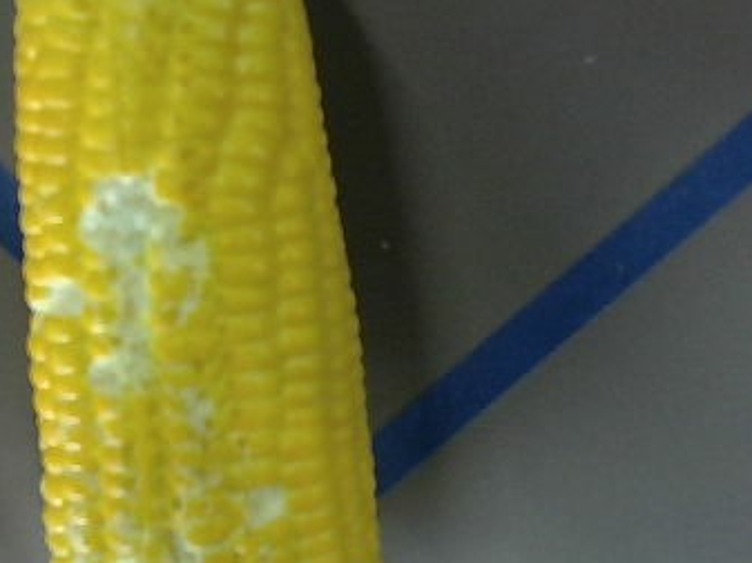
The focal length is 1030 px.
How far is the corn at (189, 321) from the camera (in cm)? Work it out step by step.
Actual span: about 4.6 cm
Edges: (30, 336), (354, 306)
Span in the image = sqrt((354 - 30)^2 + (336 - 306)^2) = 325 px
Depth = focal length * actual span / span in the image = 1030 * 4.6 / 325 = 14.6 cm
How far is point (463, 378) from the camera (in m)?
0.184
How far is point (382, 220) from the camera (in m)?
0.178
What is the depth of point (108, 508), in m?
0.142
